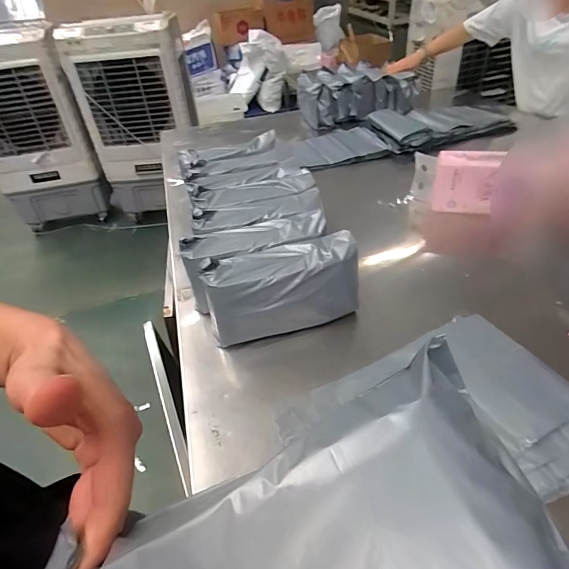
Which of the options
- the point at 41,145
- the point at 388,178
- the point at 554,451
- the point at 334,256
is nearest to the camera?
the point at 554,451

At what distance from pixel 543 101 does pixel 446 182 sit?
97.0cm

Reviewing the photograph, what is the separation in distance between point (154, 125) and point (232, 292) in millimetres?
2104

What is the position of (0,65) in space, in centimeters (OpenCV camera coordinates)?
(-144.8, -111.5, 205.0)

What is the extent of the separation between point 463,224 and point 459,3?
5.472 ft

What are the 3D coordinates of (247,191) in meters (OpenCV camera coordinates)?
(-0.083, -0.207, 0.898)

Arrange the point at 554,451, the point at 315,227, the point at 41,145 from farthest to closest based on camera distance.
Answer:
the point at 41,145 > the point at 315,227 > the point at 554,451

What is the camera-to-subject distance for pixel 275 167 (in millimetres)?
989

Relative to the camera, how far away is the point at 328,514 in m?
0.18

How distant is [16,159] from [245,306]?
2.34 m

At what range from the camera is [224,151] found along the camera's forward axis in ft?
3.59

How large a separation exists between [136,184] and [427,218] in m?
1.99

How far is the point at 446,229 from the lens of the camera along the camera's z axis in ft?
3.51

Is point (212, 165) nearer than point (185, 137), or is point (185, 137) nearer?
point (212, 165)

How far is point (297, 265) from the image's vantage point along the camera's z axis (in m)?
0.69

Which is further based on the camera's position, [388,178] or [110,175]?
[110,175]

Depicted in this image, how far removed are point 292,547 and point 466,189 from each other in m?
1.02

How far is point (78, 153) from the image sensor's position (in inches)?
95.29

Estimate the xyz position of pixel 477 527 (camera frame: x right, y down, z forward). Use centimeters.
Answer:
(8.2, 10.3, 17.1)

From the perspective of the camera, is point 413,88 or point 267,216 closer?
point 267,216

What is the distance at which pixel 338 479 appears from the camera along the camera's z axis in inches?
7.44

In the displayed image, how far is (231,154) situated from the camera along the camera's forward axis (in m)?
1.08

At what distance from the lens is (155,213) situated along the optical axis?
263.8 centimetres
